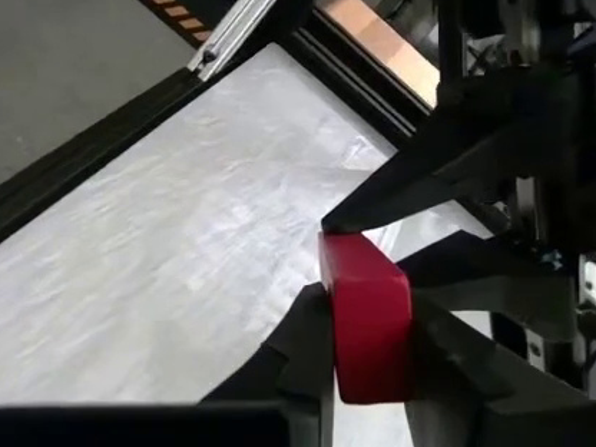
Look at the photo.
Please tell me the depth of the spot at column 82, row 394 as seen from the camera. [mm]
The depth is 232 millimeters.
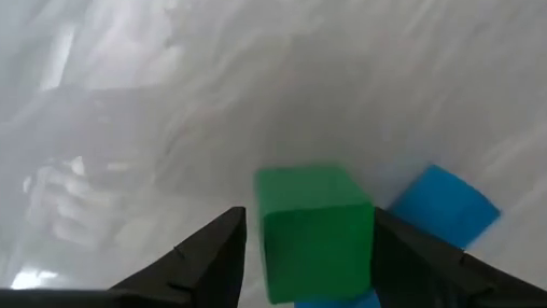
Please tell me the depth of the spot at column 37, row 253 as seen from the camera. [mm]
The depth is 112 millimeters.
